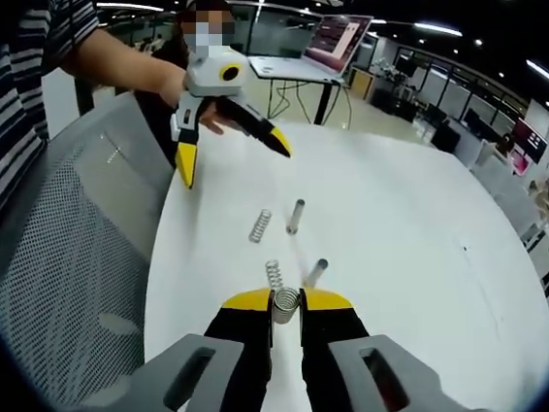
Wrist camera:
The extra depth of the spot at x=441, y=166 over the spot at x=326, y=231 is 29.6cm.
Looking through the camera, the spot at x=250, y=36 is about 355.7cm away.
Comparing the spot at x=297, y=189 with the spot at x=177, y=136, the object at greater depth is the spot at x=297, y=189.
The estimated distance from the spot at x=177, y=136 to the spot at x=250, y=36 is 511.9cm.
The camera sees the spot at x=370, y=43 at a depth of 348.5cm.
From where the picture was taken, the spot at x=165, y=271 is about 21.9cm away.
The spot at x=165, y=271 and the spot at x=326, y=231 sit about 23.2cm from each other.
